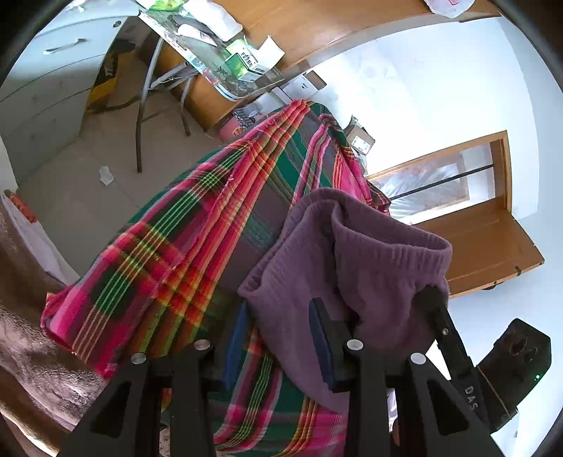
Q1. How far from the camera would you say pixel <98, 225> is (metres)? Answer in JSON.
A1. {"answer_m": 0.557}

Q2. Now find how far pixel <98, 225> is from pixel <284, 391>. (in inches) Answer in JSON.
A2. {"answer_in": 31.0}

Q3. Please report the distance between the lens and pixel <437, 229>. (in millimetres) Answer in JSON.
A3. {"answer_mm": 1757}

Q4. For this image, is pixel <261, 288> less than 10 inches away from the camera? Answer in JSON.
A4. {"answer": true}

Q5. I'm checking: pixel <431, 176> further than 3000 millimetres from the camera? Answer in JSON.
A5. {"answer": false}

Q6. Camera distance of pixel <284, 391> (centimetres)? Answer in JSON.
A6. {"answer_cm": 13.5}

